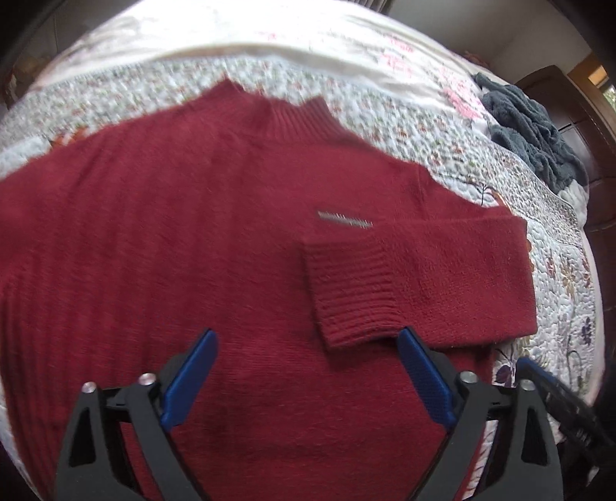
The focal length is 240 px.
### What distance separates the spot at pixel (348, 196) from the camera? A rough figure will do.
The depth is 7 in.

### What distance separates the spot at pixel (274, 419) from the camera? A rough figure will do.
The depth is 5 in.

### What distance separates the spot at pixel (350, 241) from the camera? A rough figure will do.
The depth is 7 in.

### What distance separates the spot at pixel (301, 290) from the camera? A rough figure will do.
The depth is 6 in.

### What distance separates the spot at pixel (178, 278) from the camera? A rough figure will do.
The depth is 5 in.

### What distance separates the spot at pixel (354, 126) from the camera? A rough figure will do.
The depth is 9 in.

